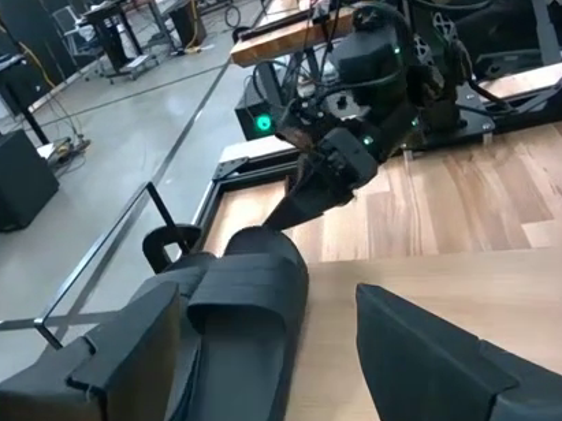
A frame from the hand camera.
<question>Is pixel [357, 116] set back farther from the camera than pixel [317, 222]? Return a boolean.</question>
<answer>False</answer>
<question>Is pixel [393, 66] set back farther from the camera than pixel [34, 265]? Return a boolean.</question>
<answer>False</answer>
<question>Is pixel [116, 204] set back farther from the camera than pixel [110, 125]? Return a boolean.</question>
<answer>False</answer>
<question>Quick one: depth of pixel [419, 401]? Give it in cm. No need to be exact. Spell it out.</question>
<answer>Eight centimetres</answer>
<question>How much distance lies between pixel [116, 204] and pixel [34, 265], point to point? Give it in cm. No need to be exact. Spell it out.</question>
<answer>Sixty-nine centimetres</answer>
